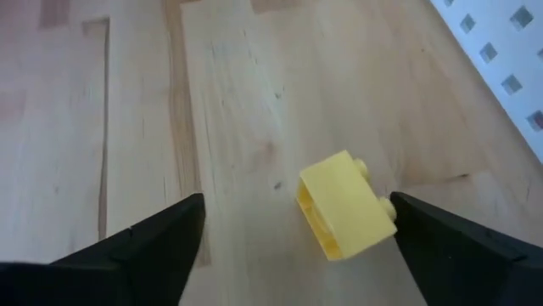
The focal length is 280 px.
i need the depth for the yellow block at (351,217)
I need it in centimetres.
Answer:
It's roughly 8.7 centimetres from the lens.
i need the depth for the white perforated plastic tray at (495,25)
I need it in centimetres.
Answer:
It's roughly 12.8 centimetres from the lens.
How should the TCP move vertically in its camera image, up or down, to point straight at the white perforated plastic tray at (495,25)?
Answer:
Up, in the image.
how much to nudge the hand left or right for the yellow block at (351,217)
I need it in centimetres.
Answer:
1.5 centimetres right, more or less.
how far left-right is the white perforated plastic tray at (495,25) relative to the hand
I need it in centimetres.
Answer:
Should be 9.4 centimetres right.
